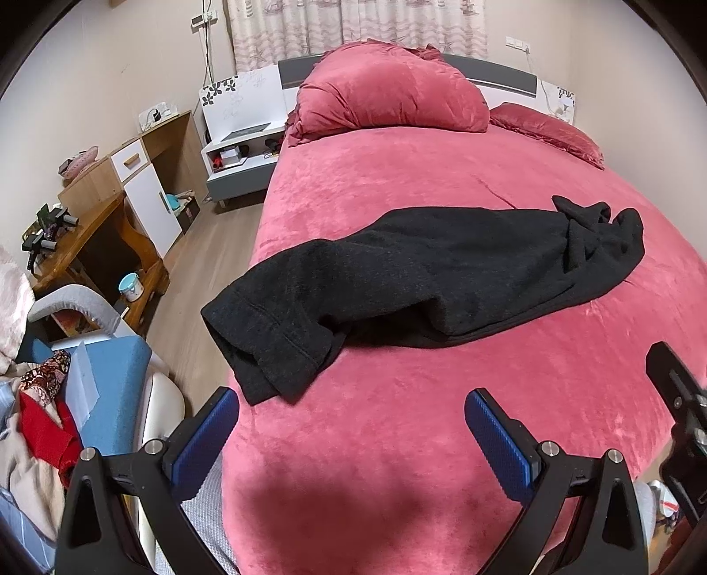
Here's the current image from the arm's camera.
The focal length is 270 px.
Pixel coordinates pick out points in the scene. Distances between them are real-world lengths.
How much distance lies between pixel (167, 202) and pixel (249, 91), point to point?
That's roughly 865 millimeters.
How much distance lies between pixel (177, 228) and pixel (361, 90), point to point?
That's roughly 1215 millimeters.
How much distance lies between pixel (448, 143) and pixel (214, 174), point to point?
That's roughly 1350 millimeters.
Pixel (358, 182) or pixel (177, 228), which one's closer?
Pixel (358, 182) is the nearer one.
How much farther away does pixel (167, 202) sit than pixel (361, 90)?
About 396 millimeters.
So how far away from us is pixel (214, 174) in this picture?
It's 1381 millimeters away.
